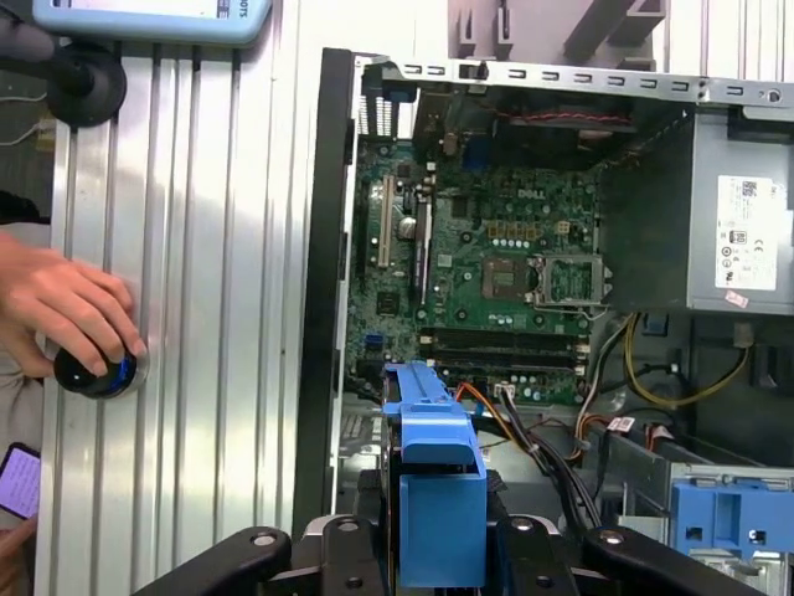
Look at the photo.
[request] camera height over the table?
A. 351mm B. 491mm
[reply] B
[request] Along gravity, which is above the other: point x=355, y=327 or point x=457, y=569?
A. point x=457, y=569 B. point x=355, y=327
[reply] A
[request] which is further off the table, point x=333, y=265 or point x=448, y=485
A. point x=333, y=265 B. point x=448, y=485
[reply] B
